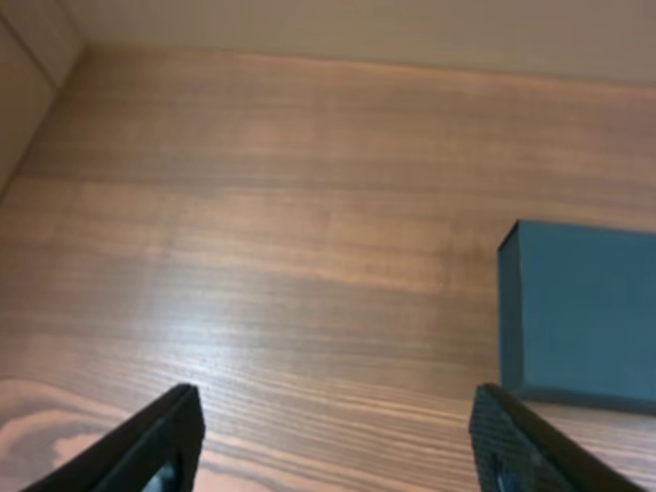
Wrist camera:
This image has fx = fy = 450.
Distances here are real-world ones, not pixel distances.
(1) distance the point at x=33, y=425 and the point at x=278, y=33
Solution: 624mm
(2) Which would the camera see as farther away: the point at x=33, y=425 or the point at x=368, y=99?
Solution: The point at x=368, y=99
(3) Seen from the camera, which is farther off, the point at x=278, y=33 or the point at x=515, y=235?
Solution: The point at x=278, y=33
